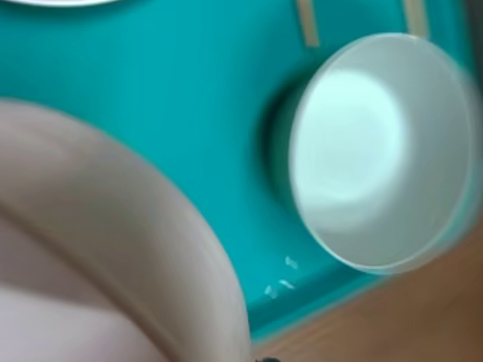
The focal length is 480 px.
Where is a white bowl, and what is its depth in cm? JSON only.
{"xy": [381, 129], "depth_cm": 28.9}
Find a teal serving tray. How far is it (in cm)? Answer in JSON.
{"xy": [167, 65], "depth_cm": 23.9}
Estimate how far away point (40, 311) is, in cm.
12.5
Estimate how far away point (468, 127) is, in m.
0.265
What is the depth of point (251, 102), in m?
0.259
